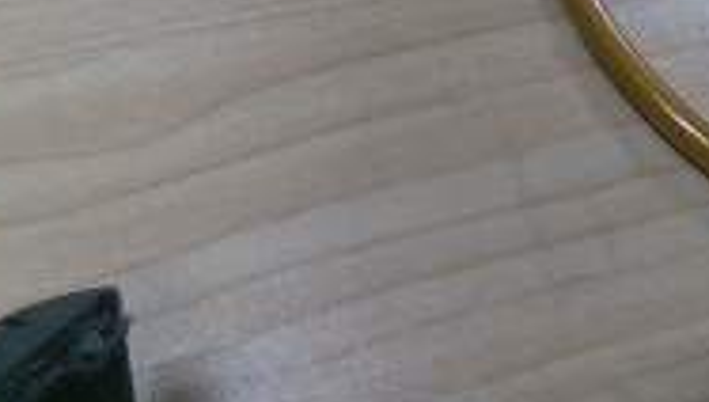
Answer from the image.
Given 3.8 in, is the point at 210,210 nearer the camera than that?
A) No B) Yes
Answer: A) No
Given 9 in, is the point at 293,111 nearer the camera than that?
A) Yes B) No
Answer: A) Yes
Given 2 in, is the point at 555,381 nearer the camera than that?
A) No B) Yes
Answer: A) No
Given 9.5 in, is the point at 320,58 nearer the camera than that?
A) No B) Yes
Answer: B) Yes
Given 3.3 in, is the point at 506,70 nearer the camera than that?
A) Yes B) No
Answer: B) No
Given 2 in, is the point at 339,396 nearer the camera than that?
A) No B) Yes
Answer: A) No
